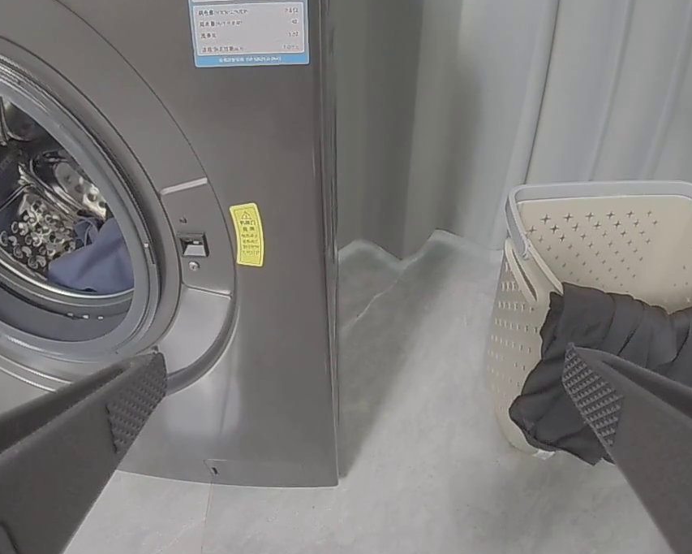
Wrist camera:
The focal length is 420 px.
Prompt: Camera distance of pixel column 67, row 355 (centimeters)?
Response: 41.4

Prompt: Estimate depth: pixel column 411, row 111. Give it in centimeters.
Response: 73.8

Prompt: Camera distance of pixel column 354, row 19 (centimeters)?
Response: 67.4

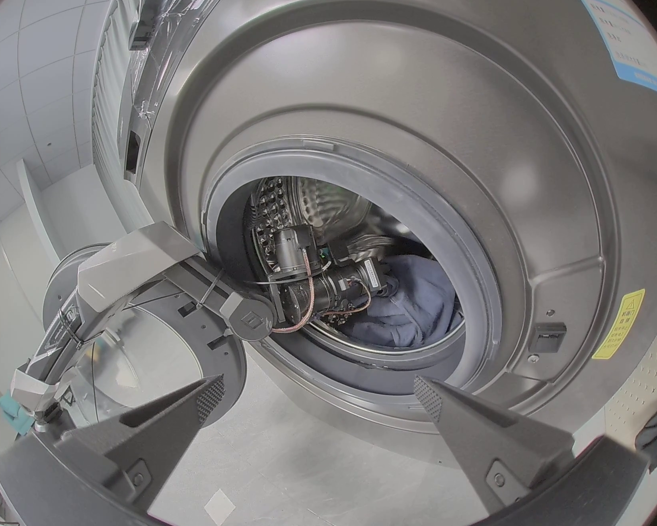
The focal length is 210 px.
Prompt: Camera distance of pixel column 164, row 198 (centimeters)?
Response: 22.1

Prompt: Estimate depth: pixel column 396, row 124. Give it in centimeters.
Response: 8.2

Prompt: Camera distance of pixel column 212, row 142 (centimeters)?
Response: 14.0

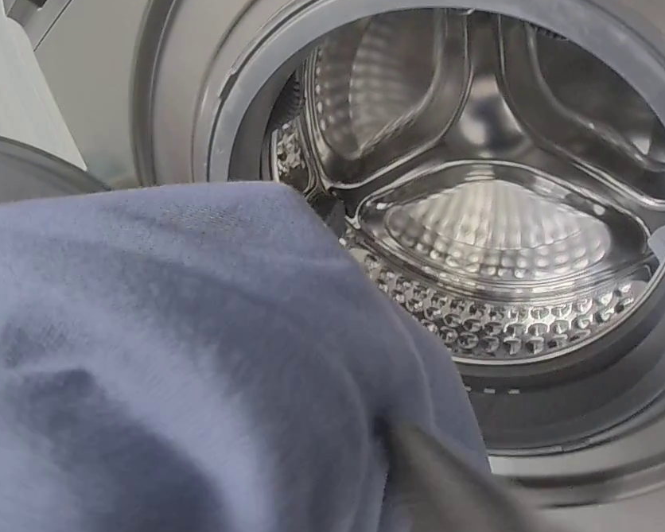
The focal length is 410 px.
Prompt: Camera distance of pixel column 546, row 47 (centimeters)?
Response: 36.8

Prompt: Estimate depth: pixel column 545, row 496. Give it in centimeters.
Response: 30.1

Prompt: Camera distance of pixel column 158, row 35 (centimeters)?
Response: 22.2

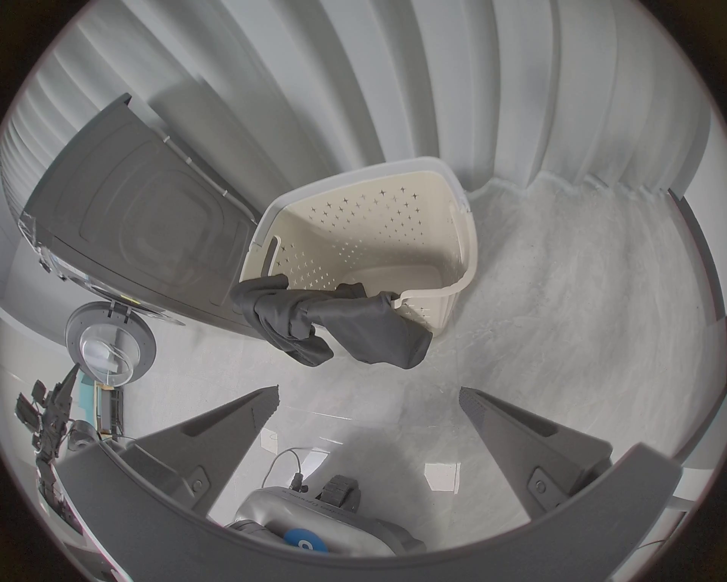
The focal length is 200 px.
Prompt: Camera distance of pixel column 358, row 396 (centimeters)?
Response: 51.3

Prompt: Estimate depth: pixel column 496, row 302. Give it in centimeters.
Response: 48.0

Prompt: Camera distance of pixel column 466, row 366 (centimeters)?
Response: 44.8

